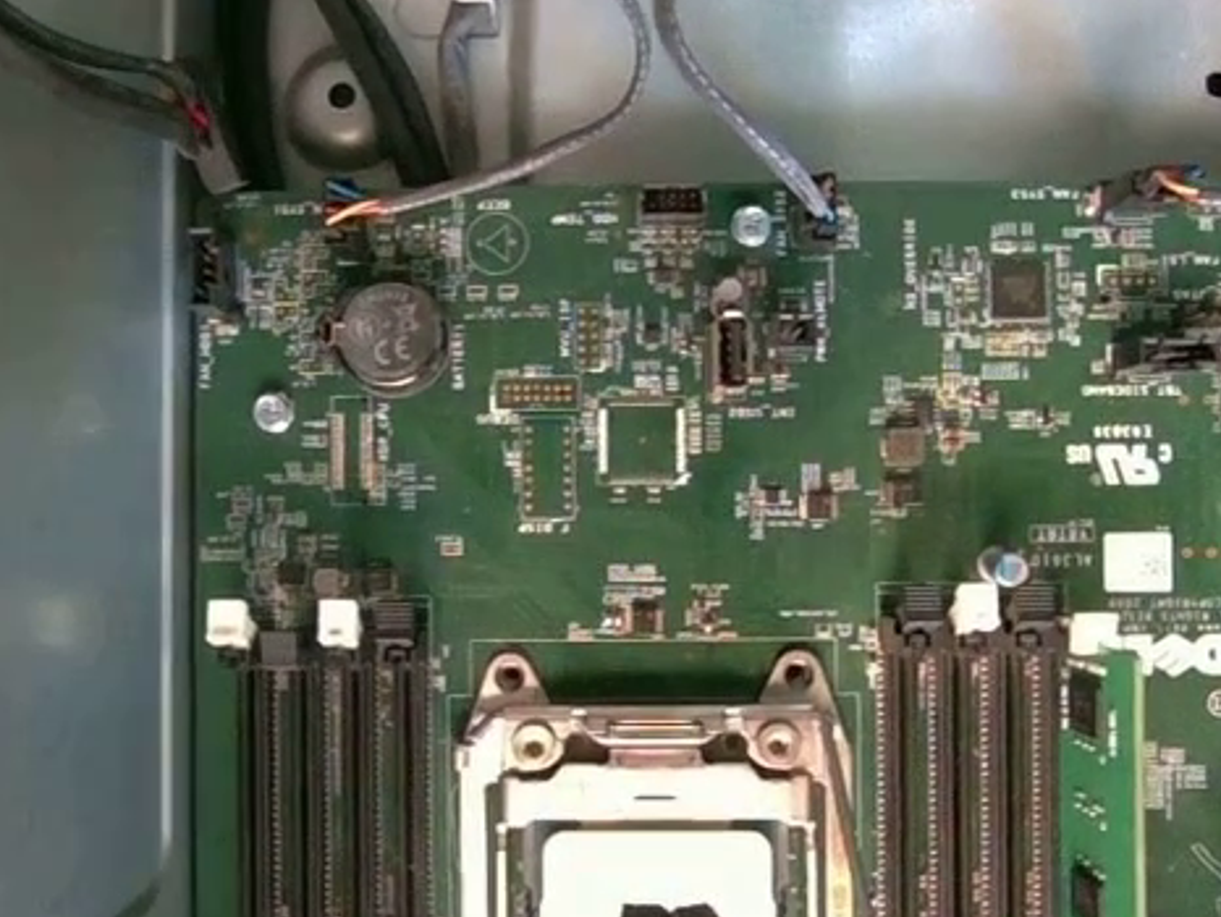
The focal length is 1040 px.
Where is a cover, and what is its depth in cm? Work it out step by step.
Location: (640, 750)
Endpoints: (457, 849), (855, 845)
Apparent size = sqrt((855 - 457)^2 + (849 - 845)^2) = 398 px
True size ≈ 7.7 cm
Distance from the camera = focal length * true size / apparent size = 1040 * 7.7 / 398 = 20.1 cm
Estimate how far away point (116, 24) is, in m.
0.178
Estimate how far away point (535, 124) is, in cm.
22.2
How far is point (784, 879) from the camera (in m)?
0.198
